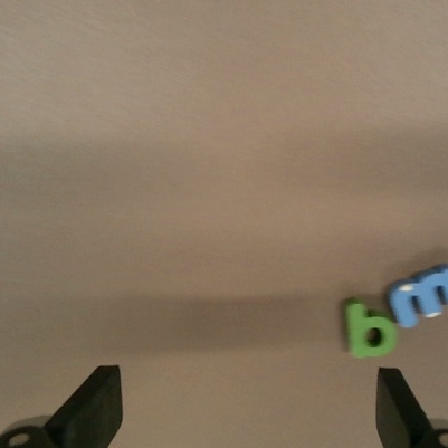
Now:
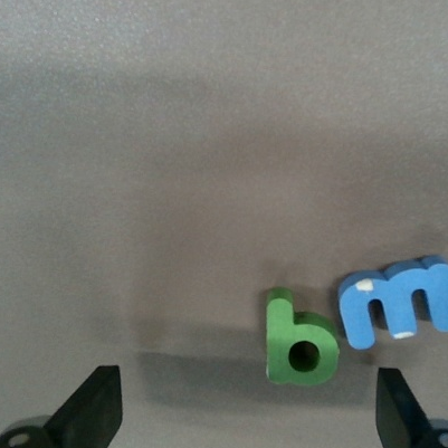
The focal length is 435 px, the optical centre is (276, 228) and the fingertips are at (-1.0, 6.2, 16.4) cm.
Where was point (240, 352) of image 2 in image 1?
[331, 340]
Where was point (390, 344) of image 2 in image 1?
[427, 322]
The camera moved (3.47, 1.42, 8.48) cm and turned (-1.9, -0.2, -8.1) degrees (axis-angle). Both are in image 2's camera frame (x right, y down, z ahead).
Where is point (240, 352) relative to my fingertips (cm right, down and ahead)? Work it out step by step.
Same point in image 1: (331, 340)
Lens distortion: small
Corrected for the turn = (331, 340) rotated by (1.9, 0.2, 8.1) degrees = (317, 331)
Shift in x = 317 - 240 = 77 px
Pixels from centre = 317 - 276 = 41 px
Depth = (focal length * move right - pixels from centre * move ahead) / shift = (435 * 3.47 - 41 * 8.48) / 77 = (1509.45 - 347.68) / 77 = 1161.77 / 77 = 15.1 cm
Right of the camera = (x - centre x) * depth / focal length = (240 - 276) * 15.1 / 435 = -1.2 cm
Down from the camera = (y - centre y) * depth / focal length = (352 - 228) * 15.1 / 435 = 4.3 cm
From the fingertips = (right, down, depth) - fingertips = (-1.2, 4.3, 15.1) - (-1.0, 6.2, 16.4) = (-0.2, -1.9, -1.3) cm
Would the fingertips close on that exact spot? no
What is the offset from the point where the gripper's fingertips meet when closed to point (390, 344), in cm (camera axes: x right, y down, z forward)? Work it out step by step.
Same point in image 1: (427, 322)
Lens distortion: small
Corrected for the turn = (427, 322) rotated by (1.9, 0.2, 8.1) degrees = (414, 327)
Shift in x = 414 - 390 = 24 px
Pixels from centre = 414 - 276 = 138 px
Depth = (focal length * move right - pixels from centre * move ahead) / shift = (435 * 3.47 - 138 * 8.48) / 24 = (1509.45 - 1170.24) / 24 = 339.21 / 24 = 14.1 cm
Right of the camera = (x - centre x) * depth / focal length = (390 - 276) * 14.1 / 435 = 3.7 cm
Down from the camera = (y - centre y) * depth / focal length = (344 - 228) * 14.1 / 435 = 3.8 cm
From the fingertips = (right, down, depth) - fingertips = (3.7, 3.8, 14.1) - (-1.0, 6.2, 16.4) = (4.7, -2.4, -2.3) cm
Would the fingertips close on that exact spot? no
